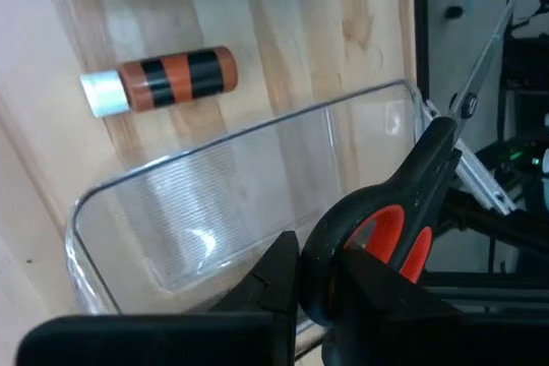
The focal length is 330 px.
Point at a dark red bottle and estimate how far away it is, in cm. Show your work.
Pixel: (162, 78)
Endpoints: (86, 95), (236, 68)
Span in pixels = sqrt((236 - 86)^2 + (95 - 68)^2) = 152 px
Real span ≈ 9.8 cm
Distance from the camera = focal length * real span / span in pixels = 330 * 9.8 / 152 = 21.3 cm
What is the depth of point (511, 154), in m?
0.492
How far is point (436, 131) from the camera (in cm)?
12.4
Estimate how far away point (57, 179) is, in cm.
22.7
